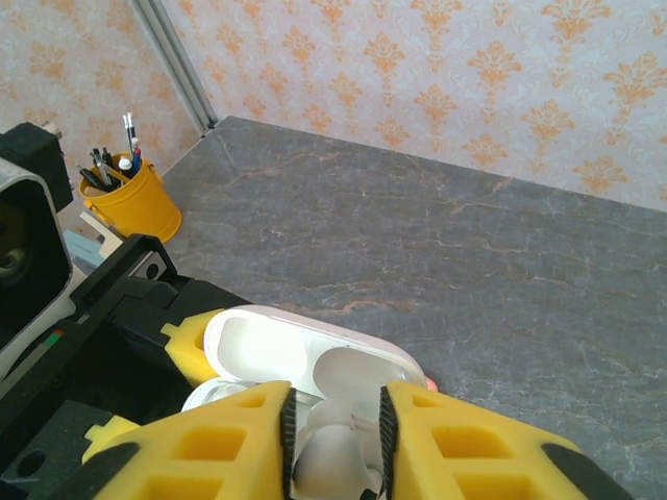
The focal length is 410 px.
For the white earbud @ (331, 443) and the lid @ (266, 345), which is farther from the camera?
The lid
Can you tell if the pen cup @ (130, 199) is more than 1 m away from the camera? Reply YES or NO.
NO
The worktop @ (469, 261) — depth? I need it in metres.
0.498 m
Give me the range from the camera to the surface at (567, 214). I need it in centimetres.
51.3 cm
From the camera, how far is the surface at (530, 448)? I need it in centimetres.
6.2 cm
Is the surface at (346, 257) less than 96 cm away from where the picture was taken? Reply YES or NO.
YES
